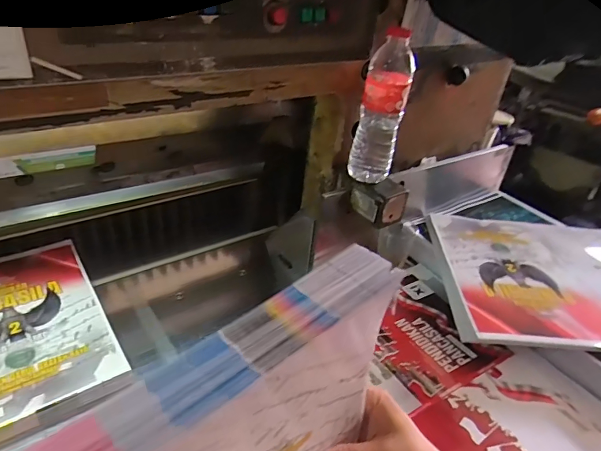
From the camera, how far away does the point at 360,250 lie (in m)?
0.319

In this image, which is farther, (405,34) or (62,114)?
(405,34)

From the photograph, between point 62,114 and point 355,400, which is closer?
point 355,400

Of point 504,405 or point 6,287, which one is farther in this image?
point 6,287

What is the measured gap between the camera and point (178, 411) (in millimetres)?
202

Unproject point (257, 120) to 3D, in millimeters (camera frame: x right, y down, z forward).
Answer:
(-66, -161, 661)

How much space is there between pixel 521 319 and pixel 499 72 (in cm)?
45.2

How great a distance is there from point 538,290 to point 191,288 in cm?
54.9

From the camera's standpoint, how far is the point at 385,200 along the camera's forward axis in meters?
0.648

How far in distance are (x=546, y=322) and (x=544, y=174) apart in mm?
1524

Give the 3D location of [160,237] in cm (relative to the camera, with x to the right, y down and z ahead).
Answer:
(-27.4, 2.4, 84.6)

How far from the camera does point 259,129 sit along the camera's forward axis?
688 mm

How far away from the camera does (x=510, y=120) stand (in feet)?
3.166

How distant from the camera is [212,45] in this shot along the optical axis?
436mm

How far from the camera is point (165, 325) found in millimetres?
650

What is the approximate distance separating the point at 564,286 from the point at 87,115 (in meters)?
0.729

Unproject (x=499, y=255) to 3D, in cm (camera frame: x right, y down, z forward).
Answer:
(34.9, 5.3, 75.9)

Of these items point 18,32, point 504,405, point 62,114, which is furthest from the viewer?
point 504,405

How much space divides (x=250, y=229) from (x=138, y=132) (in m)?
0.378

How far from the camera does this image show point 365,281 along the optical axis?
28.9 cm

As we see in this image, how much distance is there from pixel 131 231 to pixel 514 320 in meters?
0.670

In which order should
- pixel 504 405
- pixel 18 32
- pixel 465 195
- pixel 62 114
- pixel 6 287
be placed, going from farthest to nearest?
pixel 465 195 > pixel 6 287 > pixel 504 405 > pixel 62 114 > pixel 18 32

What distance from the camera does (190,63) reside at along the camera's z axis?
17.10 inches
